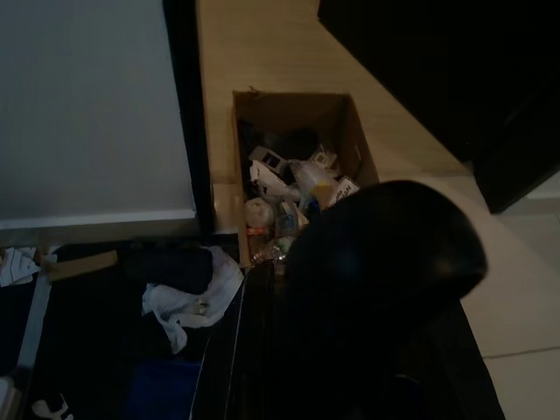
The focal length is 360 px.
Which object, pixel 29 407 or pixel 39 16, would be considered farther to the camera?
pixel 29 407

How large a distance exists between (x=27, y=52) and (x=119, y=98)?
0.321 feet

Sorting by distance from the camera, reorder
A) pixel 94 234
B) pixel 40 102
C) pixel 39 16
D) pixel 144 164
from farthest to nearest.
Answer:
pixel 94 234 → pixel 144 164 → pixel 40 102 → pixel 39 16

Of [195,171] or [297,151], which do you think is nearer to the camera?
[195,171]

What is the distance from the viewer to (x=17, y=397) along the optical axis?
1.829 feet

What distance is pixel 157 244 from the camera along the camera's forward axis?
2.398 feet

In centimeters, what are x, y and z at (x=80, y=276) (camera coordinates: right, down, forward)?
(-39.1, 14.0, 69.1)

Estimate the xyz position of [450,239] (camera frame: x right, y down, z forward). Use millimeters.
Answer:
(32, 6, 65)

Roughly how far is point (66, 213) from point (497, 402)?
902mm

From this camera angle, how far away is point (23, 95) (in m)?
0.415

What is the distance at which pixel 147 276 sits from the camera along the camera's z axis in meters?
0.694

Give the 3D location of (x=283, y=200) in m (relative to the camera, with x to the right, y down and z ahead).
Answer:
(0.011, -0.011, 0.741)

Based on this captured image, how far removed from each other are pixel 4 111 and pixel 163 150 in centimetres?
19.4

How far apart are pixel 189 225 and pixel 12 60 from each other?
42.2 centimetres

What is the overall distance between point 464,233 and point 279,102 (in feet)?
2.559

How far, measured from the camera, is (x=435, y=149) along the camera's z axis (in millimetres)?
1022

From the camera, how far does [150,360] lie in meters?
0.627

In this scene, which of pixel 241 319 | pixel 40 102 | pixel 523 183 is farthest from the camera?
pixel 523 183

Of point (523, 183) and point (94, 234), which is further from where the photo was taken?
point (523, 183)

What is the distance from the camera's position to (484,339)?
2.465 ft

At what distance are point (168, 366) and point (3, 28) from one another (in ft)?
1.786

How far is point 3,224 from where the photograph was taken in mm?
640

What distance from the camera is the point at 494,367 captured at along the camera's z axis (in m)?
0.723
